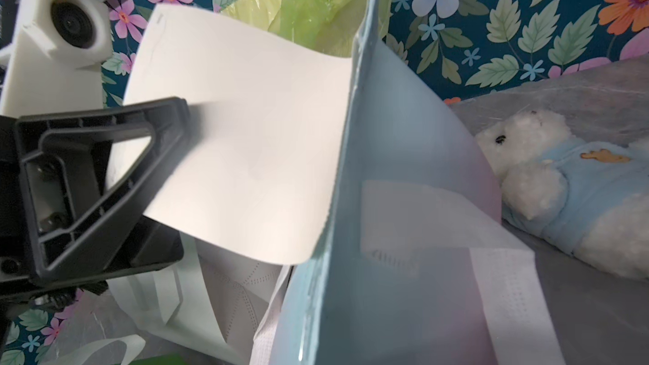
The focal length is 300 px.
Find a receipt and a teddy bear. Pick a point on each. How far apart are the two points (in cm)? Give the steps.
Receipt: at (257, 149), depth ~ 10.7 cm
Teddy bear: at (577, 187), depth ~ 27.4 cm
Difference across the image ~ 26.9 cm
Depth difference = 27.4 - 10.7 = 16.7 cm
Distance = sqrt(difference across the image**2 + depth difference**2) = sqrt(26.9**2 + 16.7**2) = 31.7 cm
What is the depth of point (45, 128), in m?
0.11
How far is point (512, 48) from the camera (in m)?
0.49
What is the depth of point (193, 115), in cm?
11.2
